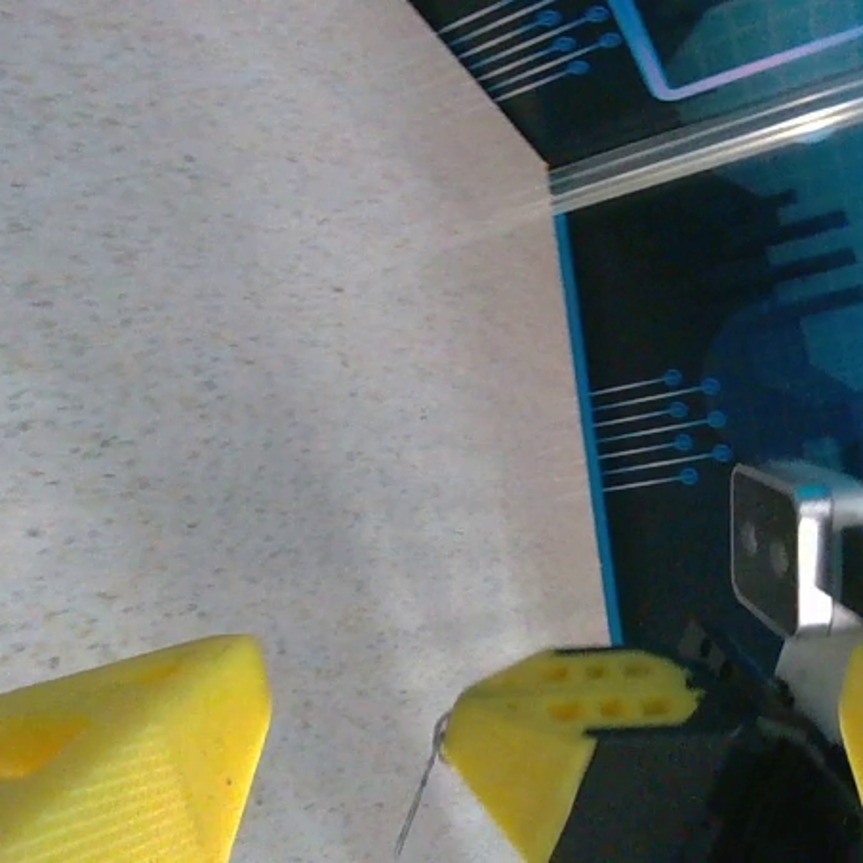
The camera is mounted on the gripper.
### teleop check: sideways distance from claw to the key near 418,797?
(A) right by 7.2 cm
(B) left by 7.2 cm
B

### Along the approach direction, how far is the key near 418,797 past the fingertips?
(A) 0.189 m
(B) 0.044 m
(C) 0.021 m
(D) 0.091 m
A

